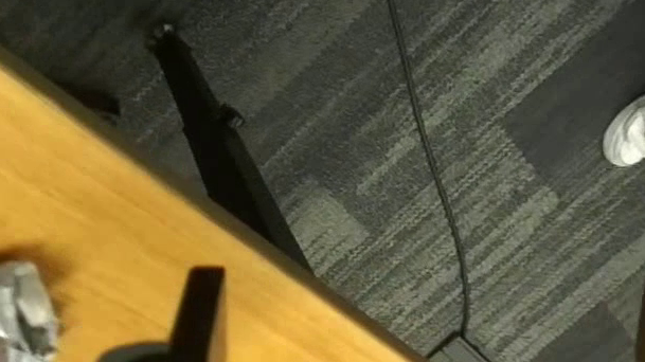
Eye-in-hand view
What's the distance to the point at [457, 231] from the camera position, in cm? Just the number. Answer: 150.1
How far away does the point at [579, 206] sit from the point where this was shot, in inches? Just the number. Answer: 61.0
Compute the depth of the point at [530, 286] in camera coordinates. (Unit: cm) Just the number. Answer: 161.0
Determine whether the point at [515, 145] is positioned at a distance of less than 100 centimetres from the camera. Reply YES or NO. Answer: NO
